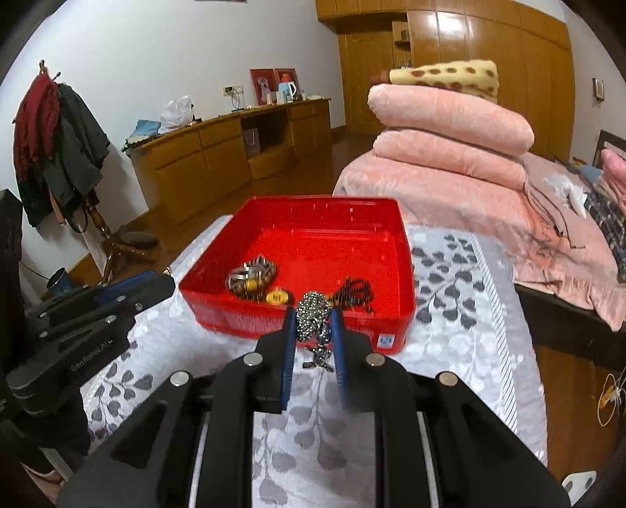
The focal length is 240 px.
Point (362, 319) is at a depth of 0.192 m.
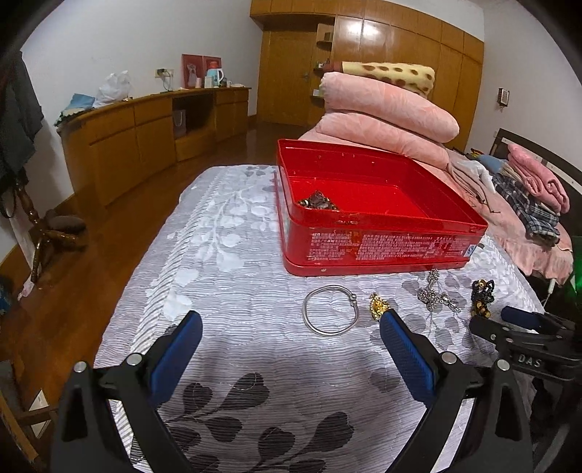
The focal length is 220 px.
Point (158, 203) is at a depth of 1.182 m.
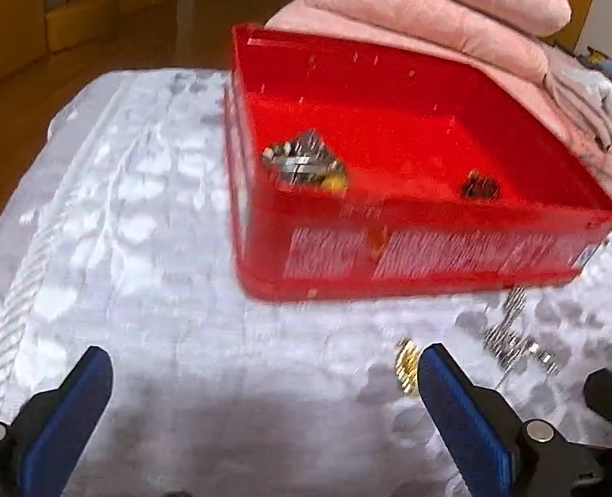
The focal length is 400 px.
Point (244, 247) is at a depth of 0.178 m.
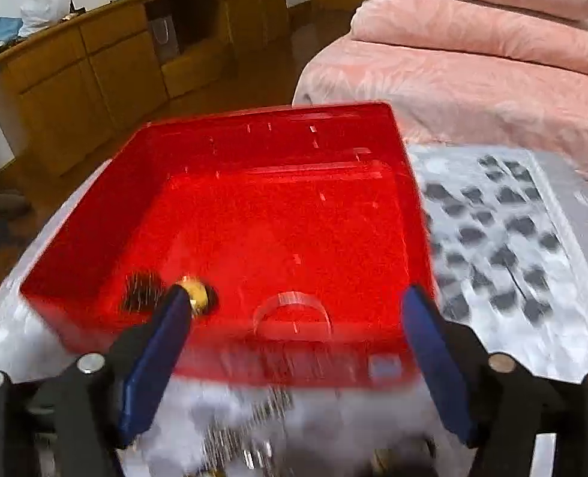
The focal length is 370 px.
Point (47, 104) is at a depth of 1.190 m.
